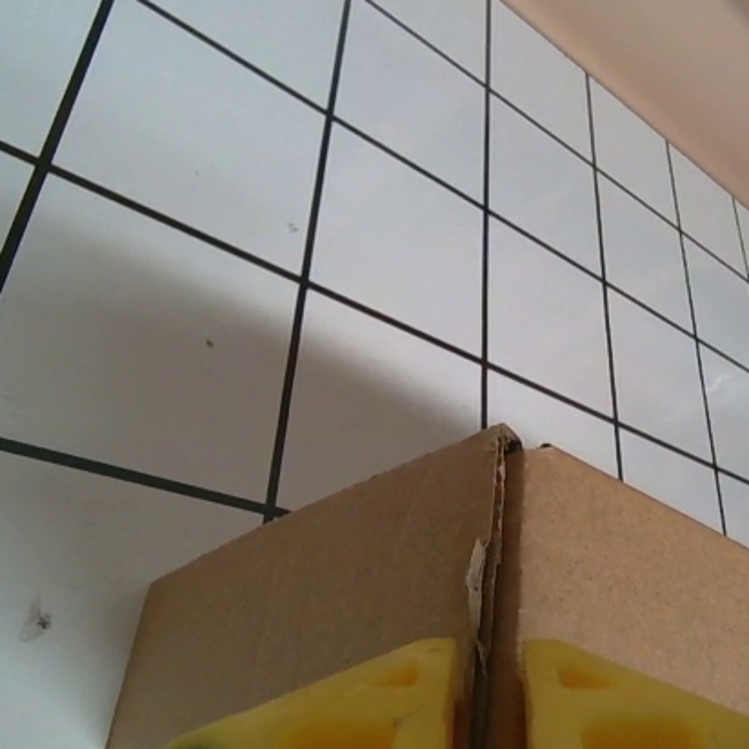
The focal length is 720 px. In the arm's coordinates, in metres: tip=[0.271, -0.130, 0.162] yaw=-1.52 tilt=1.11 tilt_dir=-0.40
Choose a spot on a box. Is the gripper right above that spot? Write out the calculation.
Box: at (715, 611)
Going straight down, the gripper lands at: (485, 676)
Error right in the picture ≈ 0.054 m
Error up in the picture ≈ 0.016 m
Picture right, in the arm's axes = (cos(yaw), sin(yaw)) = (cos(-1.52), sin(-1.52)) = (0.051, -0.999)
Picture up, in the arm's axes = (-sin(yaw), cos(yaw)) = (0.999, 0.051)
Move = error right * picture right + error up * picture up = 0.054 * (0.051, -0.999) + 0.016 * (0.999, 0.051) = (0.019, -0.053) m
Target = tip + move = (0.271, -0.130) + (0.019, -0.053) = (0.290, -0.183) m
Distance to move = sqrt(0.019^2 + (-0.053)^2) = 0.056 m
Lined up (within 0.02 m)? 0.056 >= 0.02, so no
